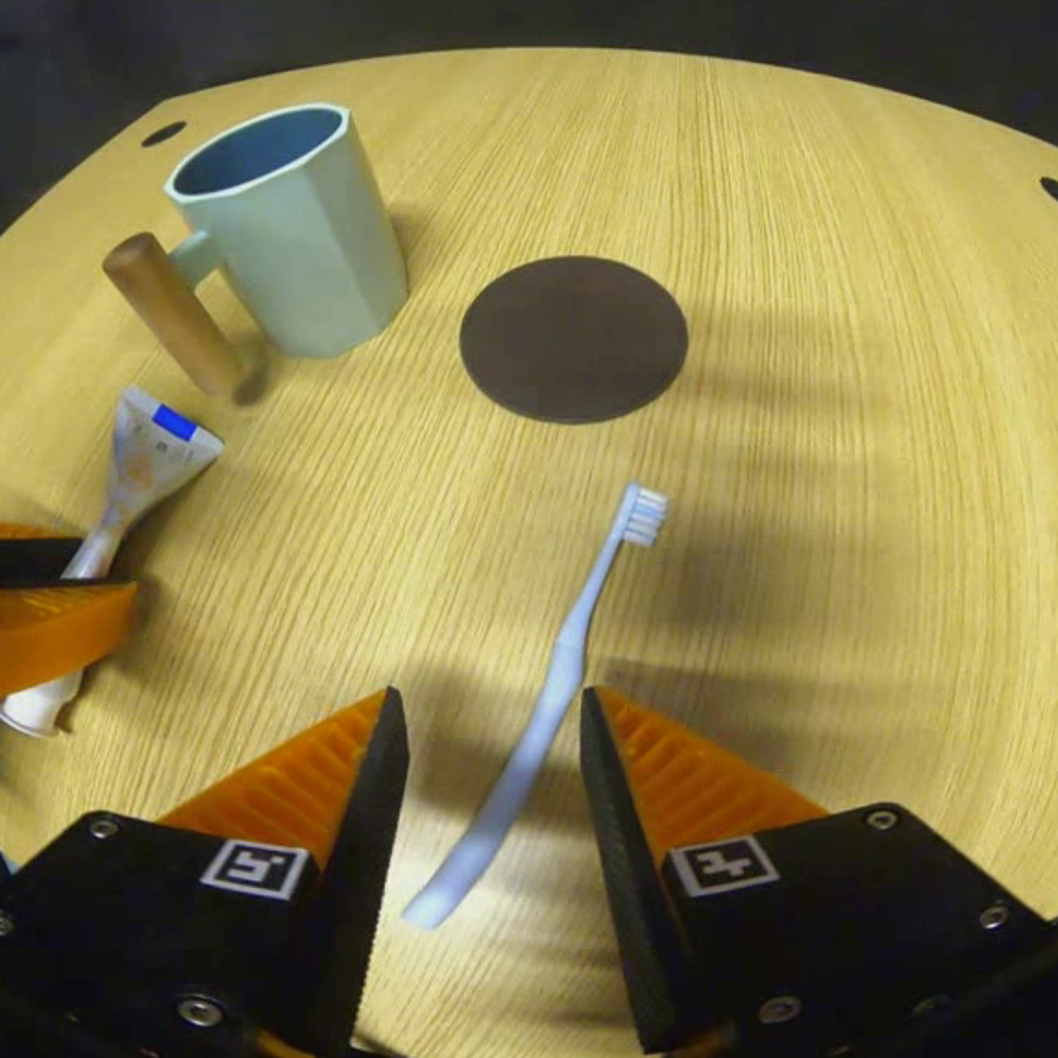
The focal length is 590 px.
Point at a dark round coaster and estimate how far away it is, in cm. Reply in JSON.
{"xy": [574, 326], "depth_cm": 21.0}
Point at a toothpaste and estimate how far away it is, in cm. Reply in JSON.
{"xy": [161, 446], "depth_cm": 18.9}
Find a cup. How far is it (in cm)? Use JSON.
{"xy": [278, 193], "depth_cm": 15.2}
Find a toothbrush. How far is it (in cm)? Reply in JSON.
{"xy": [442, 896], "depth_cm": 11.5}
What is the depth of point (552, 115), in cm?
31.2
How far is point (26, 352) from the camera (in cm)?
27.8
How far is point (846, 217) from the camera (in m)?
0.23
